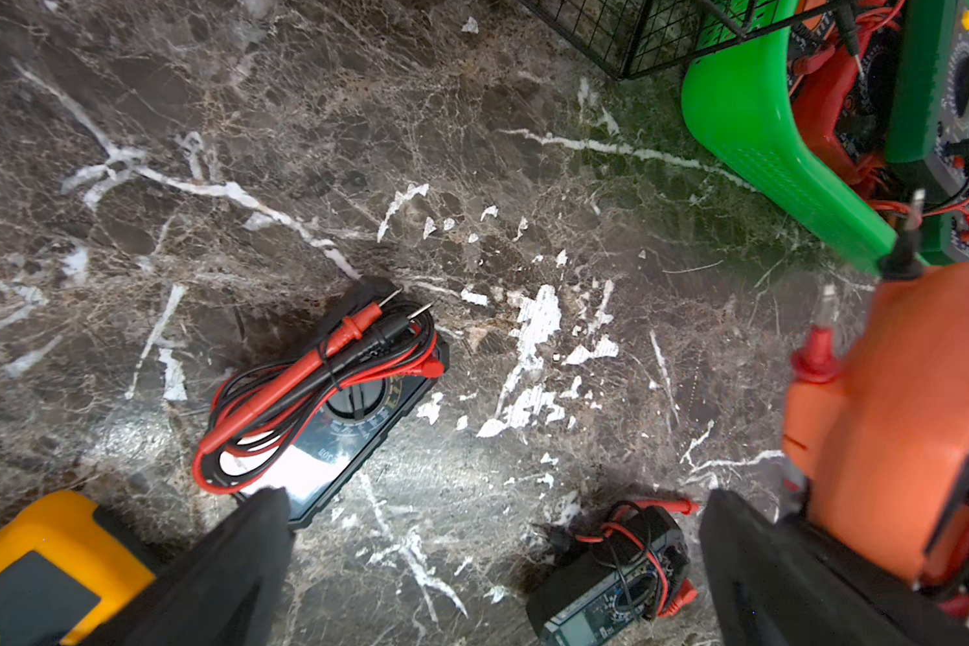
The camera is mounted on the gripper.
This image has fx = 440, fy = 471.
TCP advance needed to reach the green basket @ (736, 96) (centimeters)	21
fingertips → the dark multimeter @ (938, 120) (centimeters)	38
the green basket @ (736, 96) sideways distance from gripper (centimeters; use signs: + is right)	+14
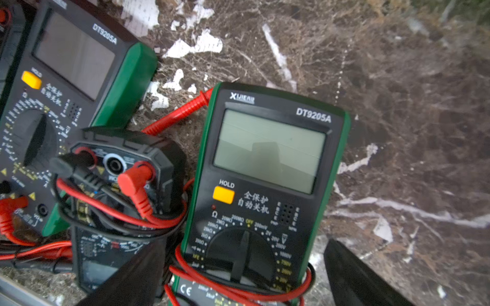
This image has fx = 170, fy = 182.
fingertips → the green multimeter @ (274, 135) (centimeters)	6
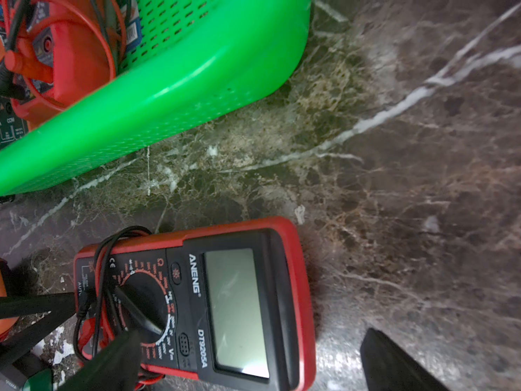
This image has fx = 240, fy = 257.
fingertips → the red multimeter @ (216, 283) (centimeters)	4
